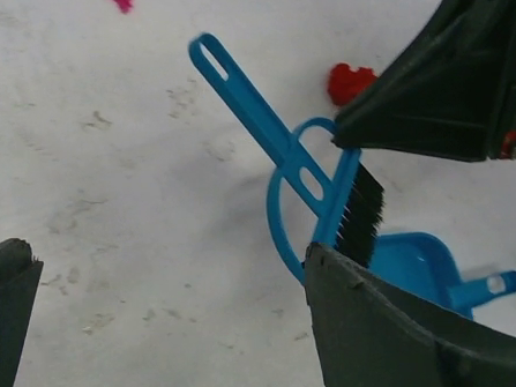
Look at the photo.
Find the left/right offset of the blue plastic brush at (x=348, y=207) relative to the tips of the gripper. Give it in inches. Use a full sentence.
In the left-right direction, the blue plastic brush at (x=348, y=207) is displaced from the claw by 3.8 in right.
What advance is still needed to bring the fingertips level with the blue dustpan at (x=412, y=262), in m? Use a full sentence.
The blue dustpan at (x=412, y=262) lies ahead of the gripper tips, along the gripper axis, by 0.134 m.
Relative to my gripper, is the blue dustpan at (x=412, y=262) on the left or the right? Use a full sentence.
From the hand's current position, the blue dustpan at (x=412, y=262) is to the right.
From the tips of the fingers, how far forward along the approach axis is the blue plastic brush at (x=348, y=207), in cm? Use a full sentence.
To be level with the blue plastic brush at (x=348, y=207), the gripper must still advance 9.2 cm.
